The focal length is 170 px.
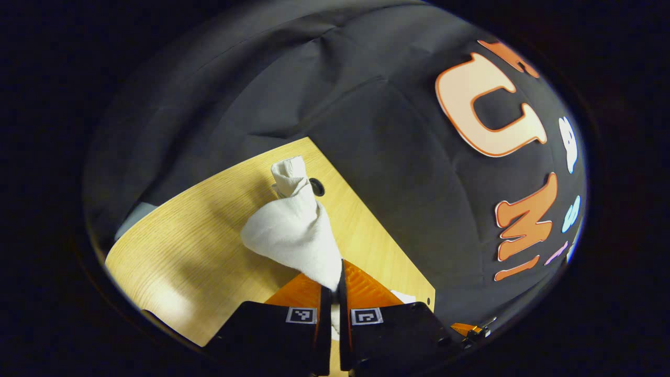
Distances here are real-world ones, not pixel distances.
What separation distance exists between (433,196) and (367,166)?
0.236 m

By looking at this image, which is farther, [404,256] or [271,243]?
[404,256]

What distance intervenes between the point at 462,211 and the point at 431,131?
301 mm

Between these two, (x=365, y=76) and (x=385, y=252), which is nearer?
(x=365, y=76)

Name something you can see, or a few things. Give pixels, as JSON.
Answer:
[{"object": "white trousers", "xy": [296, 230]}, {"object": "wooden table", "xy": [193, 246]}]

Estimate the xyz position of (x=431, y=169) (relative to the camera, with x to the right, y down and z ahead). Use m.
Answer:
(0.280, -0.069, 0.422)

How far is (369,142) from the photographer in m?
0.473

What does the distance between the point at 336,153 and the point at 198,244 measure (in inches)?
18.66

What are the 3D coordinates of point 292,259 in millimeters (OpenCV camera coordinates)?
(-31, 57, 110)

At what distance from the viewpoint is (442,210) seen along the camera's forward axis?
0.461 metres

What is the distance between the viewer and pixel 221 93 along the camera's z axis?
11.54 inches

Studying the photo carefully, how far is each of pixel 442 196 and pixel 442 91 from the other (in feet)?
1.151

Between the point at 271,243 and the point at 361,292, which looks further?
the point at 271,243

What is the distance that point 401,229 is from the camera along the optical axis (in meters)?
0.582

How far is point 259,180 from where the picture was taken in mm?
331

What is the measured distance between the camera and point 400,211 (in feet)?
1.789

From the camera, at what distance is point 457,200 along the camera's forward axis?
0.416 m

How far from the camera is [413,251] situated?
609 mm
